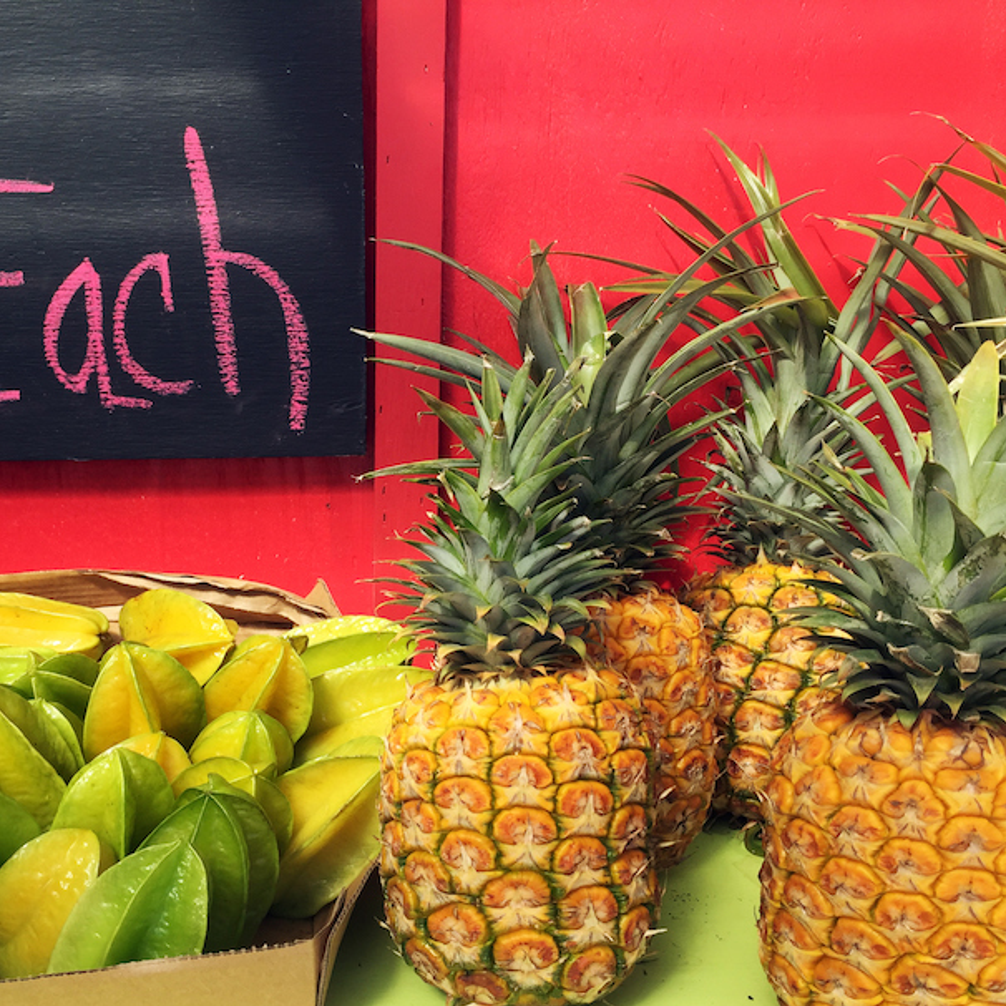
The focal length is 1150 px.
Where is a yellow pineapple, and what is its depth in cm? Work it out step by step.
Position in the image: (764, 468)
Edges: (749, 817), (764, 160)
Span in pixels = √((764 − 749)² + (817 − 160)²) = 657 px
True span ≈ 37.5 cm
Depth = focal length × true span / span in pixels = 1150 × 37.5 / 657 = 65.6 cm
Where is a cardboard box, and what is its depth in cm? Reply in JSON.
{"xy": [40, 1005], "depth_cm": 49.0}
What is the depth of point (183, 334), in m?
0.785
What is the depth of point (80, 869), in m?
0.513
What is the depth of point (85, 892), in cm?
50.2
